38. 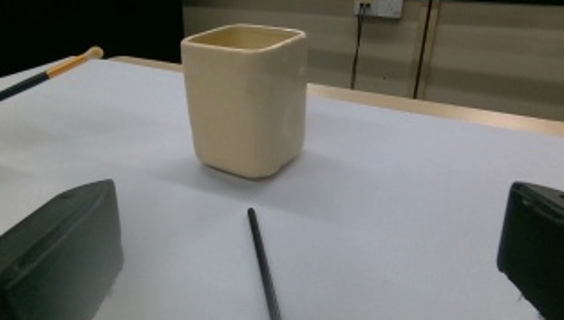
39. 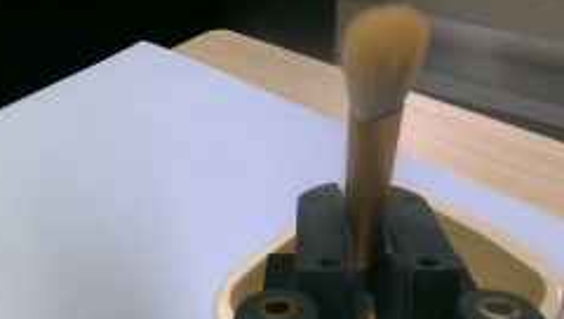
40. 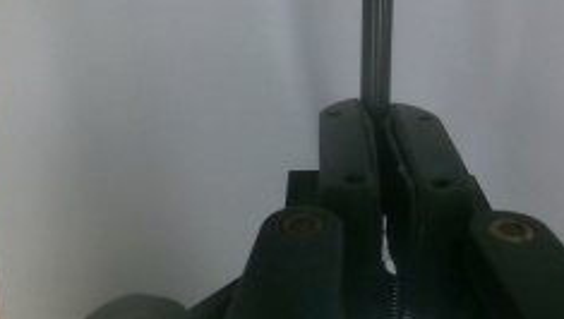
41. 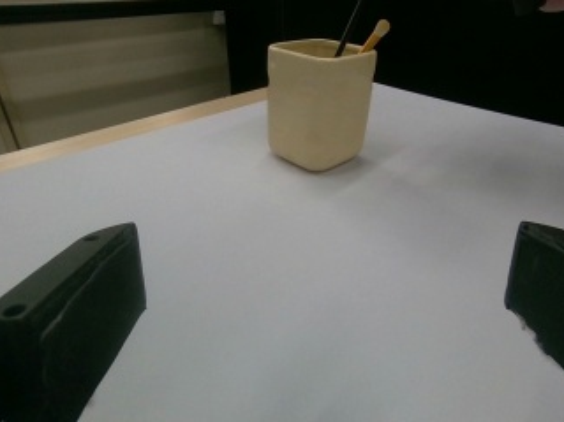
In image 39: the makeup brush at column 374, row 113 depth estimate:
3.2 in.
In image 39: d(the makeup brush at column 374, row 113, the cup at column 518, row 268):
3.8 in.
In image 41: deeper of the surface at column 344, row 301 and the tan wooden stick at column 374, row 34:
The tan wooden stick at column 374, row 34.
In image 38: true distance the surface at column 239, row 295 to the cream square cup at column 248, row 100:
5.4 in.
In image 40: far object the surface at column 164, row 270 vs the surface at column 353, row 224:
The surface at column 164, row 270.
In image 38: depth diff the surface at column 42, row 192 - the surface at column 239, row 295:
3.7 in.
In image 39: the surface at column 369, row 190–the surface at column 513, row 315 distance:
1.2 in.
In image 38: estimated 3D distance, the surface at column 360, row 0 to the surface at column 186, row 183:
52.1 in.
